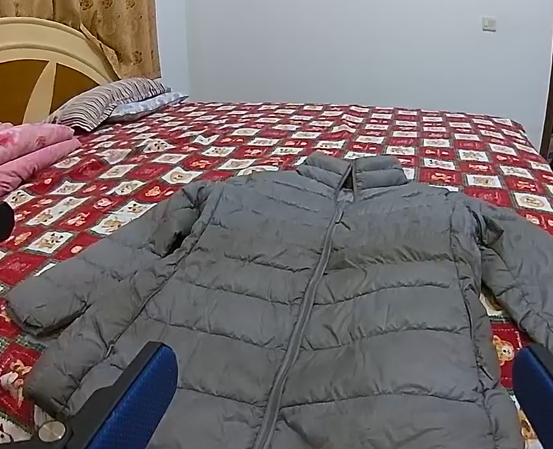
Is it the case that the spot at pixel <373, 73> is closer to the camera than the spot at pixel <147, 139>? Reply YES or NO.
NO.

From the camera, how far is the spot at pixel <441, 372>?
The depth at the spot at pixel <441, 372> is 0.31 m.

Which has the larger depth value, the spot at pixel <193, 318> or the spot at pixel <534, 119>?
Depth comparison of the spot at pixel <193, 318> and the spot at pixel <534, 119>: the farther is the spot at pixel <534, 119>.

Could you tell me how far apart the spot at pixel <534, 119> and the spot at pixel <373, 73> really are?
A straight line from the spot at pixel <534, 119> to the spot at pixel <373, 73> would be 1.08 m long.

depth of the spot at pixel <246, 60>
The spot at pixel <246, 60> lies at roughly 2.58 m from the camera.

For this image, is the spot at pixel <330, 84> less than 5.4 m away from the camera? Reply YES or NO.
YES.

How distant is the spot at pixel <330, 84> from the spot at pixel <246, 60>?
Between the spot at pixel <246, 60> and the spot at pixel <330, 84>, the distance is 0.60 m.

